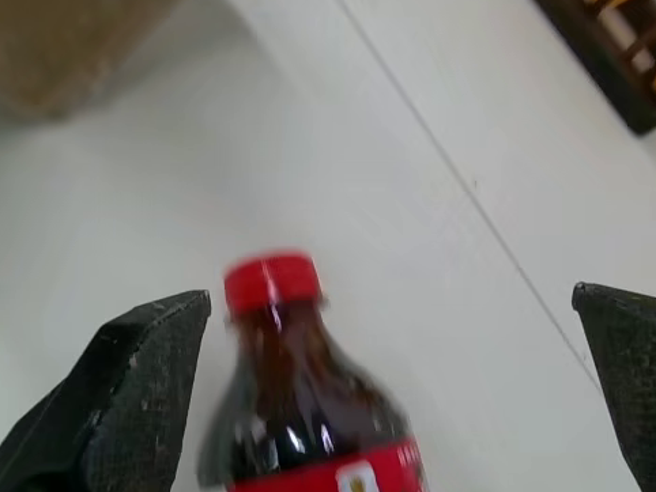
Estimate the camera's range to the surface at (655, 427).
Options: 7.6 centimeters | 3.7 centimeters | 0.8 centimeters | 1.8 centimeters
7.6 centimeters
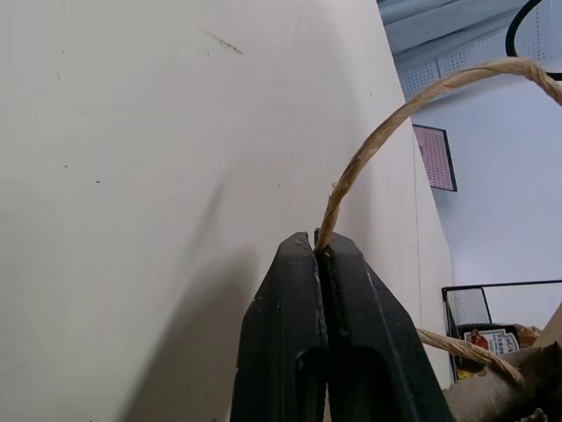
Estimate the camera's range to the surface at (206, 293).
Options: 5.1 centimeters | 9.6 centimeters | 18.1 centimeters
9.6 centimeters
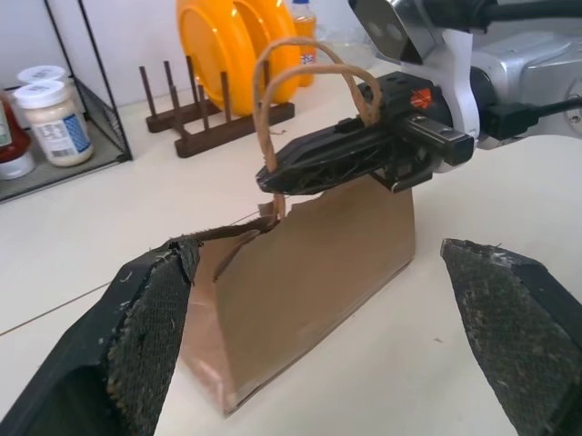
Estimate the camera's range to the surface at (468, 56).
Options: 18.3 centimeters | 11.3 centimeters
18.3 centimeters
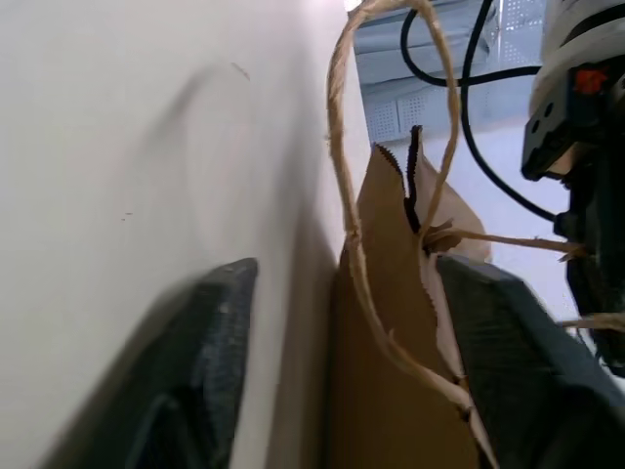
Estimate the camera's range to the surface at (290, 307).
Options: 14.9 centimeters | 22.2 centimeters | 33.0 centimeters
14.9 centimeters
